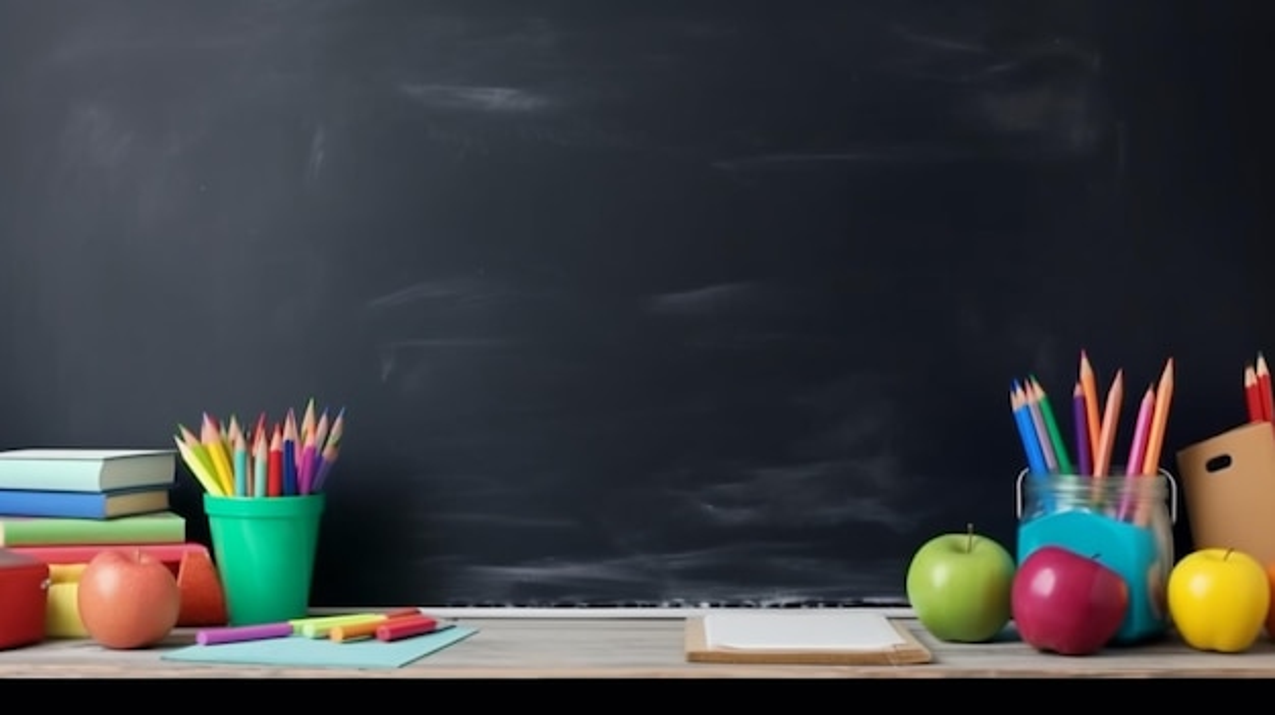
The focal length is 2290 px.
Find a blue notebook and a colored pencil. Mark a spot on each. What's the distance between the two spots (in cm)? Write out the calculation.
Blue notebook: at (324, 650), depth ≈ 148.5 cm
Colored pencil: at (1159, 420), depth ≈ 157.5 cm
Difference across the image ≈ 58.1 cm
Depth difference = 157.5 - 148.5 = 9.0 cm
Total distance = √(difference across the image² + depth difference²) = √(58.1² + 9.0²) = 58.8 cm
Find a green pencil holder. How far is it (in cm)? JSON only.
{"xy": [265, 555], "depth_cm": 158.5}
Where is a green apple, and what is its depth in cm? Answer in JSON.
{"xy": [962, 587], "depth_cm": 151.4}
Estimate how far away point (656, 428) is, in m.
1.70
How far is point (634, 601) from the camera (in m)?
1.69
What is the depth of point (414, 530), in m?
1.71
